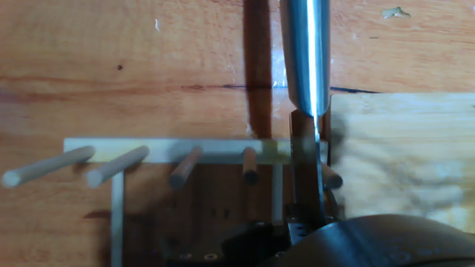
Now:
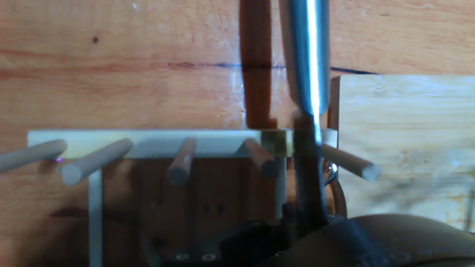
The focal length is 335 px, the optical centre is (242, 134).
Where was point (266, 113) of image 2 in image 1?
[267, 127]
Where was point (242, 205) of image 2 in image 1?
[246, 210]
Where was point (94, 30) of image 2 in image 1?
[119, 59]
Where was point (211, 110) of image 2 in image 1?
[218, 126]
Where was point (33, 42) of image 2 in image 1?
[70, 71]
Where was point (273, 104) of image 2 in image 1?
[273, 120]
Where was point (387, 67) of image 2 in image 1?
[377, 86]
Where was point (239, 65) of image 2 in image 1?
[243, 86]
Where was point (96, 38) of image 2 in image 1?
[120, 66]
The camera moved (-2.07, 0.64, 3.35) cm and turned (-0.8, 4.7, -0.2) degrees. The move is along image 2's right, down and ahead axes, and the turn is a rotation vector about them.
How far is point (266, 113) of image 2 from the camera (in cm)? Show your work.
Match in image 1: (267, 127)
Lens distortion: small
Without the rotation = (267, 127) rotated by (0.8, -4.7, 0.2) degrees = (240, 122)
Parallax in x = 240 - 266 = -26 px
Pixels from centre = 240 - 242 = -2 px
Depth = (focal length · move right - pixels from centre · move ahead) / parallax = (335 · (-2.07) - (-2) · 3.35) / (-26) = (-693.45 - (-6.7)) / (-26) = -686.75 / (-26) = 26.4 cm
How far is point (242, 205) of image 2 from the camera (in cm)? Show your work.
Match in image 1: (246, 210)
Lens distortion: small
Without the rotation = (246, 210) rotated by (0.8, -4.7, 0.2) degrees = (218, 205)
Parallax in x = 218 - 242 = -24 px
Pixels from centre = 218 - 242 = -24 px
Depth = (focal length · move right - pixels from centre · move ahead) / parallax = (335 · (-2.07) - (-24) · 3.35) / (-24) = (-693.45 - (-80.4)) / (-24) = -613.05 / (-24) = 25.5 cm
